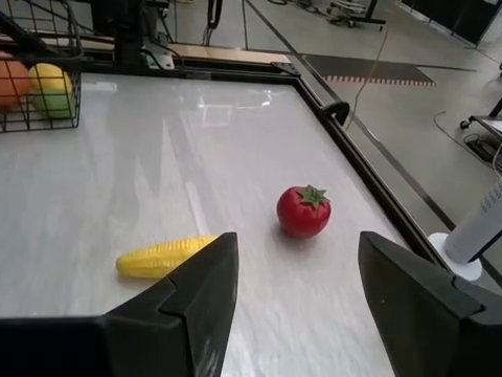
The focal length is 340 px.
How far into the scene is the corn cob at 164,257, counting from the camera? Approximately 35.4 centimetres.
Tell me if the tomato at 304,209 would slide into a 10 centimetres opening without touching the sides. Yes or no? Yes.
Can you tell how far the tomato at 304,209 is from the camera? Approximately 43.1 centimetres.
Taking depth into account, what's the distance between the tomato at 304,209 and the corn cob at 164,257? Approximately 17.8 centimetres.
